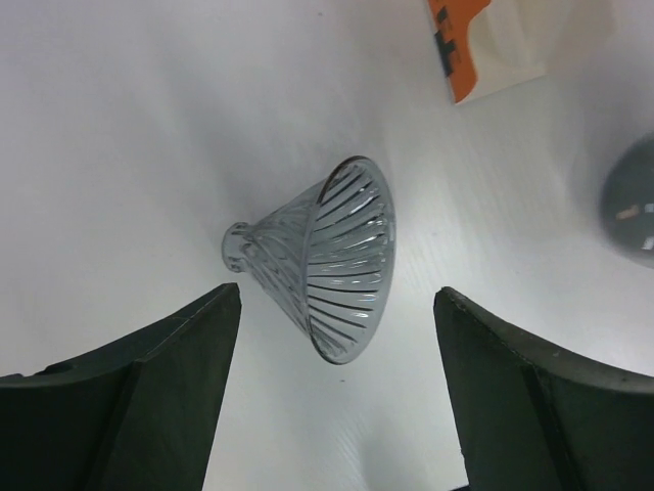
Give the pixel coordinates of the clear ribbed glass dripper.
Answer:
(327, 261)

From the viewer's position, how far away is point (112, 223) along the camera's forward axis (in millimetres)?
263

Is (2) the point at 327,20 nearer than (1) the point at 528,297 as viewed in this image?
Yes

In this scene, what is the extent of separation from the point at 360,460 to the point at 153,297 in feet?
0.66

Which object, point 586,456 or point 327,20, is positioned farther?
point 327,20

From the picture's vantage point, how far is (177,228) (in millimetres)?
262

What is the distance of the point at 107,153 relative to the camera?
9.83 inches

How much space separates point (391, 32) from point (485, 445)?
211mm

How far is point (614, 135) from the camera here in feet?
0.77

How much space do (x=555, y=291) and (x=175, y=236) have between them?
256 mm

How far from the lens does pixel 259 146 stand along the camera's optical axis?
0.804ft

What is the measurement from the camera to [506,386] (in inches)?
3.35

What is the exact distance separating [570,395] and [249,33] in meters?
0.23

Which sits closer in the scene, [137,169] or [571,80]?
[571,80]

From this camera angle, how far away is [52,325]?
28.8 cm

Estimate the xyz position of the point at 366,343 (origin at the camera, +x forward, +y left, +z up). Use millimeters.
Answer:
(279, -24, -68)

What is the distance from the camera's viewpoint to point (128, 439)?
0.07 meters

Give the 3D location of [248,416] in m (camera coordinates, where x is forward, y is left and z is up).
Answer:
(0.305, 0.064, -0.131)
